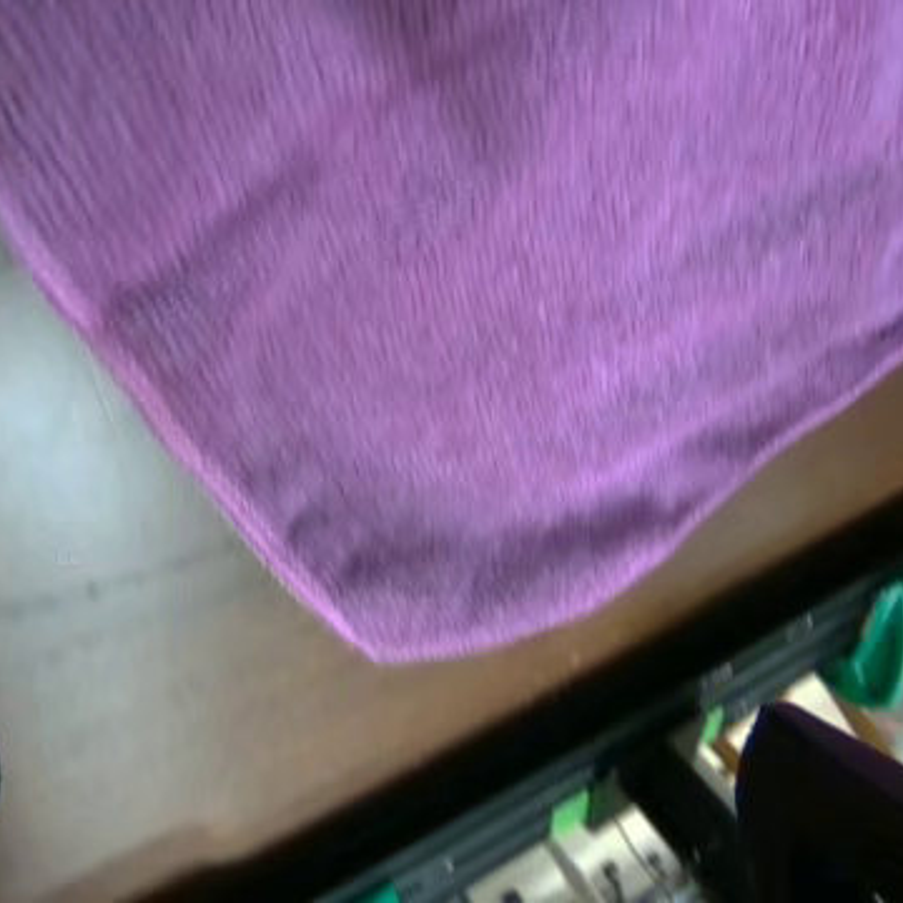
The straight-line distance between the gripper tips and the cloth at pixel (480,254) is 0.091 m.
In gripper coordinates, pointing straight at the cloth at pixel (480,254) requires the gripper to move up.
